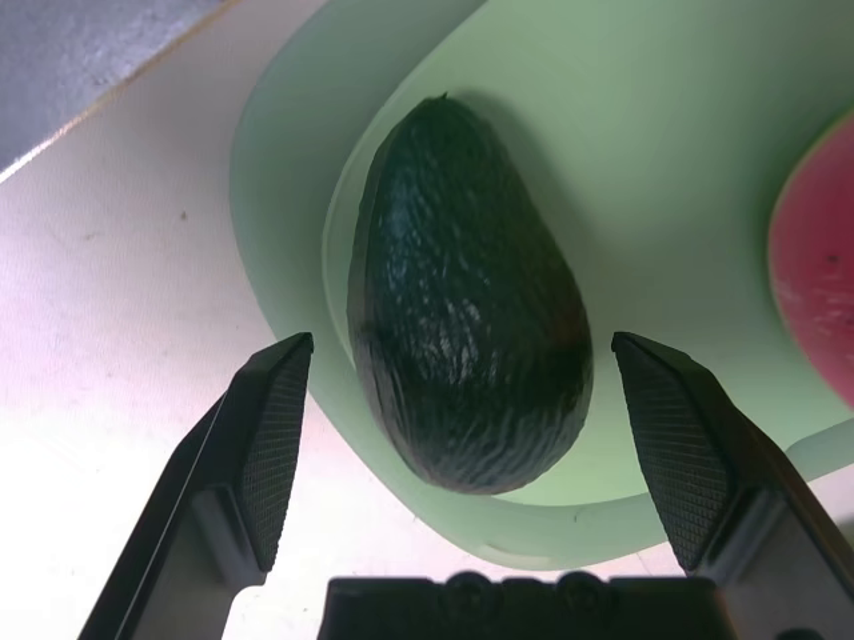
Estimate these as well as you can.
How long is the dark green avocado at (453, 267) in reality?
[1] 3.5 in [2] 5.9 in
[1]
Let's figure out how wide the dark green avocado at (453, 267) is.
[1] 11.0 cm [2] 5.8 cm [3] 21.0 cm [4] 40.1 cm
[2]
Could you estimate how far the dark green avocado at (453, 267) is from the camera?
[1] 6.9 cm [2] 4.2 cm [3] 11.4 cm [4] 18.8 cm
[3]
